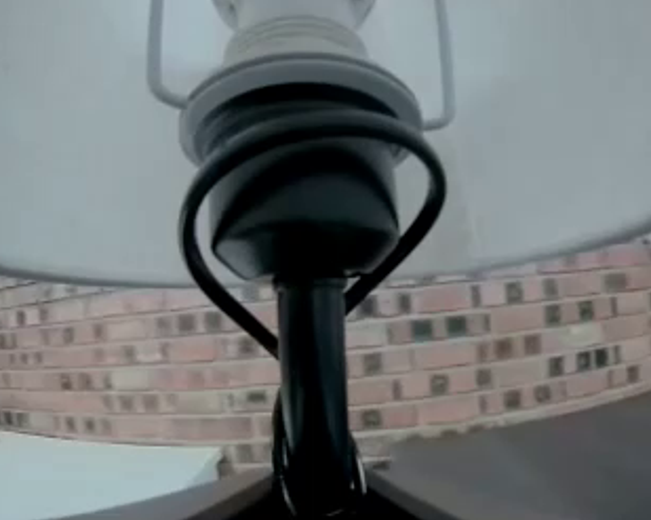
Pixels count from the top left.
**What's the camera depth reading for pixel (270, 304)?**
Around 66.5 cm

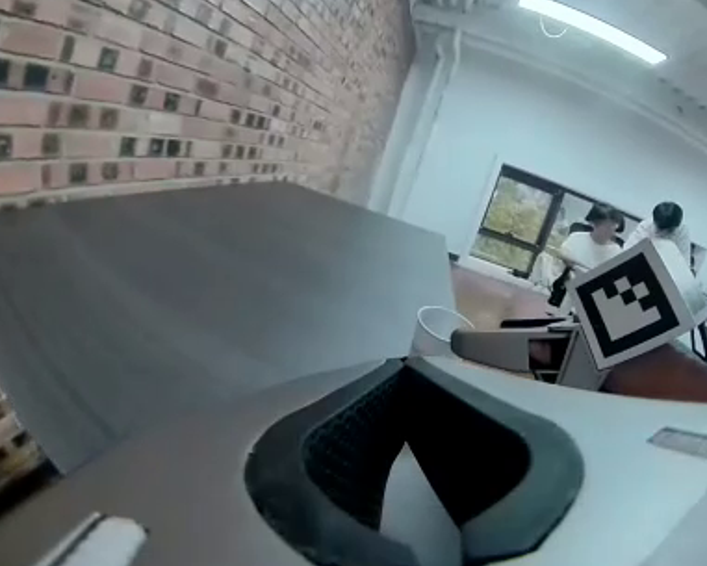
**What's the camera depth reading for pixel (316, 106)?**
Around 120.6 cm

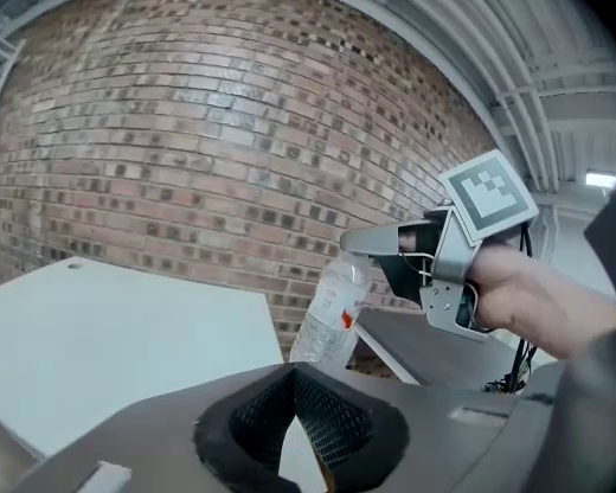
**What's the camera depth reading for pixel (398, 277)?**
Around 20.0 cm

